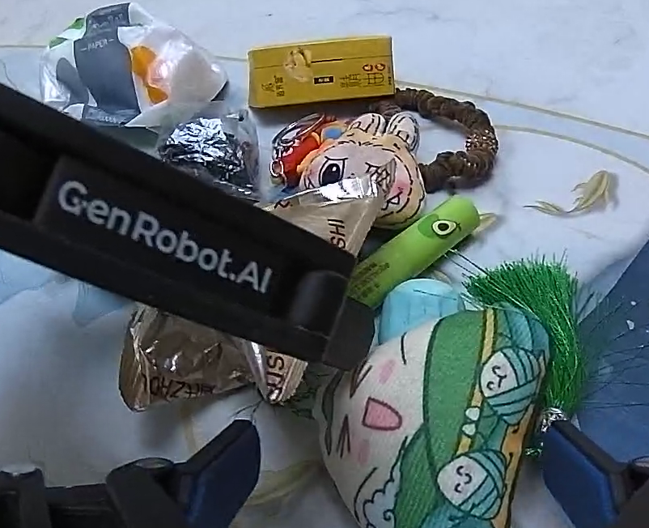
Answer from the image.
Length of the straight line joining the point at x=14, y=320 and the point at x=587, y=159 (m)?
0.273 metres
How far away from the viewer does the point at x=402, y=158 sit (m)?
0.239 metres
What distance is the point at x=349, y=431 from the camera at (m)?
0.158 metres
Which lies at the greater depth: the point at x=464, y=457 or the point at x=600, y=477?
the point at x=464, y=457
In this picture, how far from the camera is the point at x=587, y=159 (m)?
0.273 metres
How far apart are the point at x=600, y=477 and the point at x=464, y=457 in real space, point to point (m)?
0.047 metres
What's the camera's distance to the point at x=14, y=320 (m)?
0.236 metres
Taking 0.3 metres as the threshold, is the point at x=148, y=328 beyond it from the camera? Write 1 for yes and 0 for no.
0
